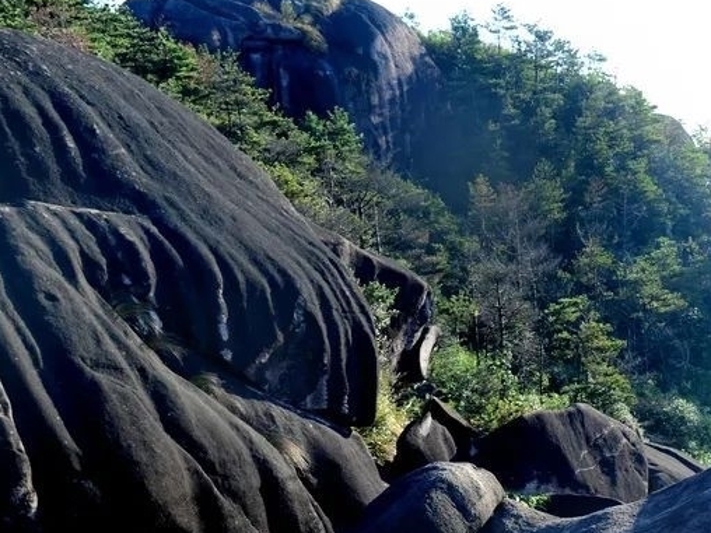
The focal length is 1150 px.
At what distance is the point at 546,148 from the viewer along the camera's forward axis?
64499mm

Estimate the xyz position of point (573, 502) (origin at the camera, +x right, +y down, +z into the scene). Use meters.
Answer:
(3.38, 3.69, 17.55)

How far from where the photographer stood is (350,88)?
61.7 meters

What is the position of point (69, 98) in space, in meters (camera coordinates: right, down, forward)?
(-3.06, -1.80, 12.98)

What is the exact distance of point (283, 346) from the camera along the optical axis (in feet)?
42.8

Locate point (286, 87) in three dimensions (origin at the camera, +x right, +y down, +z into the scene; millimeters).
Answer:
(-3496, -9245, 60904)

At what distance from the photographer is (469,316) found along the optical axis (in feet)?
122

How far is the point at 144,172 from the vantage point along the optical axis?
1313 cm

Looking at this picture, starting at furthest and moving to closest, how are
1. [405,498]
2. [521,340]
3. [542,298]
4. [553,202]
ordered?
1. [553,202]
2. [542,298]
3. [521,340]
4. [405,498]

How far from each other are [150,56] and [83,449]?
29419 millimetres

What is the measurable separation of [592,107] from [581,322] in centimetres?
2806

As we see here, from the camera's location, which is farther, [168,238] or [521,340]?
[521,340]

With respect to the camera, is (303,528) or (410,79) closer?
(303,528)

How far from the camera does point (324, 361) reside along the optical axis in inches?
525

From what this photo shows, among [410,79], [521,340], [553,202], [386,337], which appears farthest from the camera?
[410,79]

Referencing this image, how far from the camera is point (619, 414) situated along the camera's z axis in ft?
108

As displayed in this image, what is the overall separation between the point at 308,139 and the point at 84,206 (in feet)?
110

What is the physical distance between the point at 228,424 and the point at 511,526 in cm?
305

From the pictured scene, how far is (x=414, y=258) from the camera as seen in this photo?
42407mm

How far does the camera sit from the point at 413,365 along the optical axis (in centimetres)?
2026

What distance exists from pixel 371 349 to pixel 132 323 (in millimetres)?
3350

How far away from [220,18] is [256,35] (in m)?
2.02

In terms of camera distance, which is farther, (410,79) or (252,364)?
(410,79)
